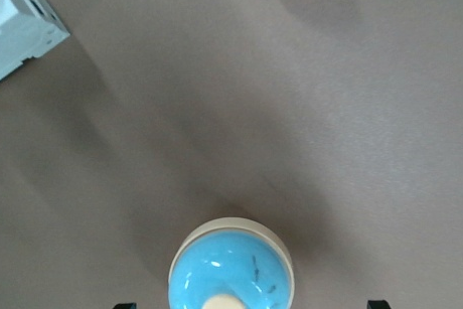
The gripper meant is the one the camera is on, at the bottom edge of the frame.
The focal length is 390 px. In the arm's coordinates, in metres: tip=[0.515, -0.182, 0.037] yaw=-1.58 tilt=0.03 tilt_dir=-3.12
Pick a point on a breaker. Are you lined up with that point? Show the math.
Breaker: pixel (6, 24)
Going straight down, the gripper lands at: (253, 300)
Gap right in the picture ≈ -0.094 m
Gap up in the picture ≈ 0.117 m
Picture right, in the arm's axes = (cos(yaw), sin(yaw)) = (cos(-1.58), sin(-1.58)) = (-0.009, -1.000)
Picture up, in the arm's axes = (-sin(yaw), cos(yaw)) = (1.000, -0.009)
Move = gap right × picture right + gap up × picture up = -0.094 × (-0.009, -1.000) + 0.117 × (1.000, -0.009) = (0.118, 0.093) m
Target = tip + move = (0.515, -0.182) + (0.118, 0.093) = (0.633, -0.089) m
Length of the move = √(0.118² + 0.093²) = 0.150 m
Lined up (within 0.02 m)? 0.150 ≥ 0.02, so no
